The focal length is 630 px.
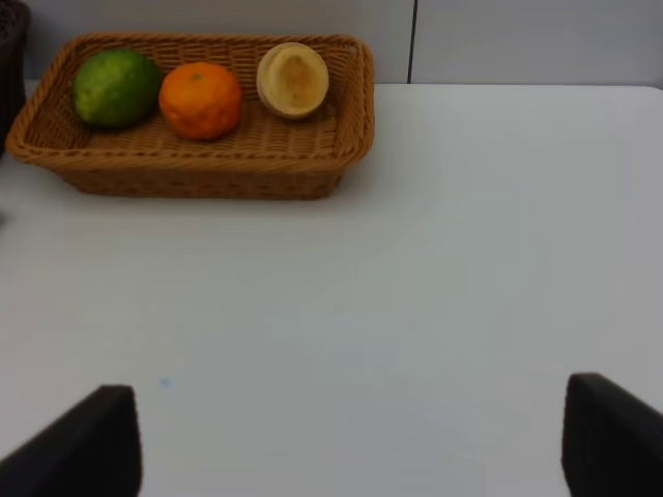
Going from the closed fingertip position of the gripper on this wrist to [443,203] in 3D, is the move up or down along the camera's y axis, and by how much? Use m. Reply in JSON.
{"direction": "up", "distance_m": 0.075}

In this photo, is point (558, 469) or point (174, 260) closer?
point (558, 469)

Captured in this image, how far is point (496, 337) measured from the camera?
0.49 meters

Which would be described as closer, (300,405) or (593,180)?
(300,405)

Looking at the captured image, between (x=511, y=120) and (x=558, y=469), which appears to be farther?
(x=511, y=120)

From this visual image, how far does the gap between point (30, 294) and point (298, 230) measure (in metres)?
0.23

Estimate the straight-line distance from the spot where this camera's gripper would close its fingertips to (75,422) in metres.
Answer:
0.05

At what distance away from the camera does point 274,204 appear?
0.59m

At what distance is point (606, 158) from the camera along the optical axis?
645 mm

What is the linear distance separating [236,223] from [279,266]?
68 mm

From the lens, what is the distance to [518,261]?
1.782ft

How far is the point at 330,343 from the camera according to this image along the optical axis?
1.570ft

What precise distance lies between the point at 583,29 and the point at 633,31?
0.06 metres

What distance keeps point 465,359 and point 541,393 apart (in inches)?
2.23

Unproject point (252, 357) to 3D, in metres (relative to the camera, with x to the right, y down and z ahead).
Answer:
(-0.060, 0.079, 0.468)

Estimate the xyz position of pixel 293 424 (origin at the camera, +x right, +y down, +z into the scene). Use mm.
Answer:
(-27, 118, 430)

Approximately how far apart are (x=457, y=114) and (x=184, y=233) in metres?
0.33

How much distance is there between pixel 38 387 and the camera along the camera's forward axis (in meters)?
0.45

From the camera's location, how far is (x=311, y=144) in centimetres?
65.4

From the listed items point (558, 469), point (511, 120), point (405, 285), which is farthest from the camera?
point (511, 120)

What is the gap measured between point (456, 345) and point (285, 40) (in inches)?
15.22

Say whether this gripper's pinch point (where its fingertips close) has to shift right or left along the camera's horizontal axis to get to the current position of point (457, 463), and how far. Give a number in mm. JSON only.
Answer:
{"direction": "right", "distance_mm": 78}

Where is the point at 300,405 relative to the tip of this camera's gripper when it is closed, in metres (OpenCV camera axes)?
(-0.025, 0.078, 0.320)

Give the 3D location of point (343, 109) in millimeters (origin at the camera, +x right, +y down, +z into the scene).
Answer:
(10, -149, 664)

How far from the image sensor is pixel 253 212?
58.1 centimetres

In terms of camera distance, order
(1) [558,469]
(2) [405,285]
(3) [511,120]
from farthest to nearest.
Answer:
(3) [511,120] > (2) [405,285] > (1) [558,469]

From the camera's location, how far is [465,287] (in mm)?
521
